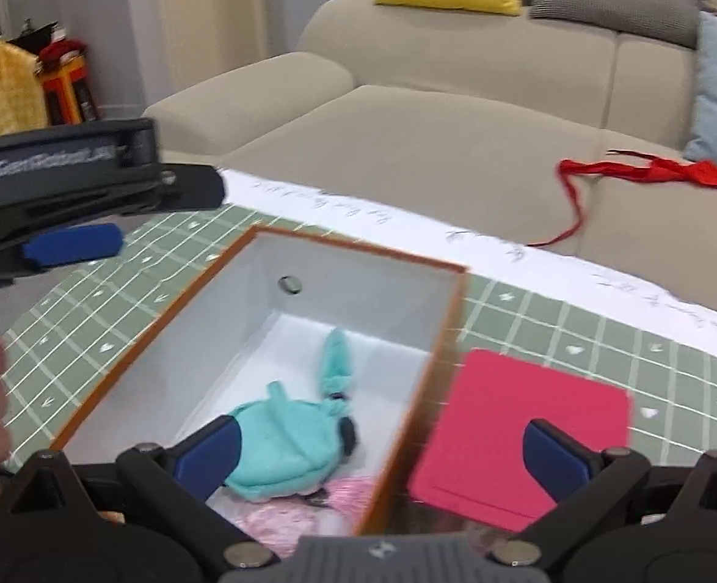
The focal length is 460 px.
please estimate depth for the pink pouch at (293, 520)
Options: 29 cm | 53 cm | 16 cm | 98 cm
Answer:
29 cm
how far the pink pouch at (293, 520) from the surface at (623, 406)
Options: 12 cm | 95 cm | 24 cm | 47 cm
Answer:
24 cm
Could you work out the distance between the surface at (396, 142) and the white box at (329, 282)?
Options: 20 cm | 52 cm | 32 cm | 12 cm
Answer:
52 cm
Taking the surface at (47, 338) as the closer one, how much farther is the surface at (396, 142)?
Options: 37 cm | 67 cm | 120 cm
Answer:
37 cm
